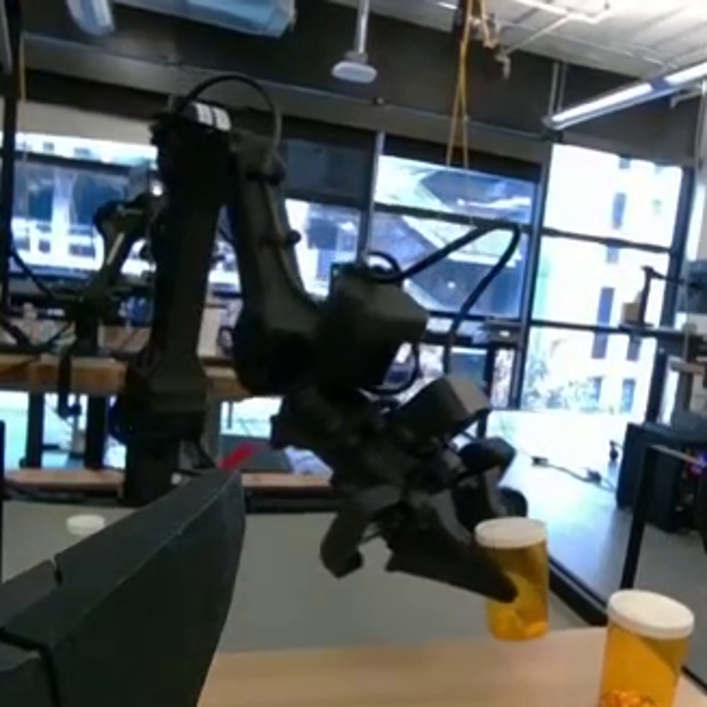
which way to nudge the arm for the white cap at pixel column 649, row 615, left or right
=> right
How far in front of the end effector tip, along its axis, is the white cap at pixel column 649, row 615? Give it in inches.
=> 9.2 in
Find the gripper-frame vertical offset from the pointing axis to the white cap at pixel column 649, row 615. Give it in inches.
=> 8.1 in down
